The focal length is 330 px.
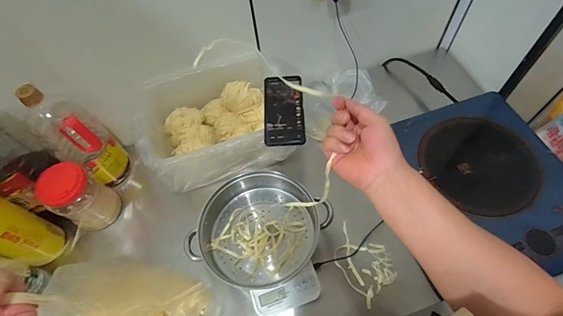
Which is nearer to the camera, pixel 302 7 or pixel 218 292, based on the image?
pixel 218 292

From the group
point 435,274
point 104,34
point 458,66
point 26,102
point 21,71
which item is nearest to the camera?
point 435,274

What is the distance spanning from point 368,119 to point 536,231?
0.449m

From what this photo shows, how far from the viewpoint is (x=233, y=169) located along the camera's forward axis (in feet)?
2.308

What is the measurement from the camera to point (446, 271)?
376 millimetres

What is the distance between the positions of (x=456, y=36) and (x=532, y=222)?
1.788 ft

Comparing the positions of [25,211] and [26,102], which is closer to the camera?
[26,102]

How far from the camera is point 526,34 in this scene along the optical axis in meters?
0.750

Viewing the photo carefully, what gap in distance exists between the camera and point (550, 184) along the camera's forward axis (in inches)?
25.57

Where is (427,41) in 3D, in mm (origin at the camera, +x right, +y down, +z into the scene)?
(441, -354, 995)

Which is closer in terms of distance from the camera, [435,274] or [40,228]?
[435,274]

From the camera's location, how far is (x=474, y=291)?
0.361 metres

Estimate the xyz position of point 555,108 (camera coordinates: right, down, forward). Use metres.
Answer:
(0.783, -0.141, 0.940)

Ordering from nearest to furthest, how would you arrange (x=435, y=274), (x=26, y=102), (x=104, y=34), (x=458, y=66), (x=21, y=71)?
1. (x=435, y=274)
2. (x=26, y=102)
3. (x=21, y=71)
4. (x=104, y=34)
5. (x=458, y=66)

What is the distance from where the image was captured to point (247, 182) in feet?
2.265

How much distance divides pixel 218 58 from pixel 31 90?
1.201 ft

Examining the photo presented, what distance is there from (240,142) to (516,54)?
0.703 metres

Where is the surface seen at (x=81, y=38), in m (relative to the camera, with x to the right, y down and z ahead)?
(-0.428, -0.257, 0.706)

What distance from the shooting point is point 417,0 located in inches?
37.23

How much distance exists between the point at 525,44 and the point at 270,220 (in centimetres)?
71.4

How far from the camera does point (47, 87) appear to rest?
685 millimetres

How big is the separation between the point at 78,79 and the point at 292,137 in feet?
1.623

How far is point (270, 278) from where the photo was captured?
63.6cm
